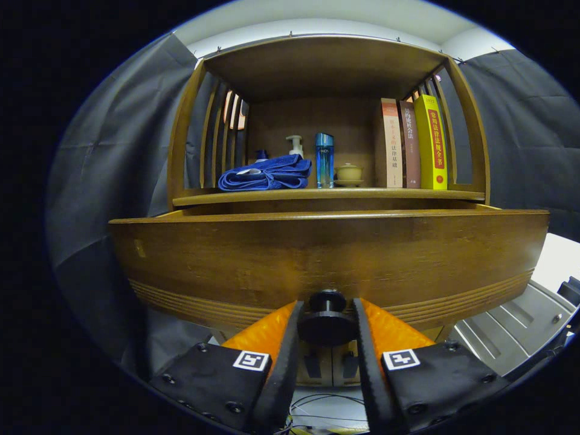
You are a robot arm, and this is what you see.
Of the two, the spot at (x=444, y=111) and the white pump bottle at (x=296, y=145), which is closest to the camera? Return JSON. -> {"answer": "spot at (x=444, y=111)"}
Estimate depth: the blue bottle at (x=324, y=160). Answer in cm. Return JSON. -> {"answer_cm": 55.5}
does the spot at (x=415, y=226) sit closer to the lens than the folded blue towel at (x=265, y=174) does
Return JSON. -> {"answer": true}
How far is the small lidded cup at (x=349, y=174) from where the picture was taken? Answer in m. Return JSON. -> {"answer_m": 0.518}
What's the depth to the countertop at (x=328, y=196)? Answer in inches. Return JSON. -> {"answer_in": 10.4}
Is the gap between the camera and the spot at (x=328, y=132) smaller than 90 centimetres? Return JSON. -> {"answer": true}
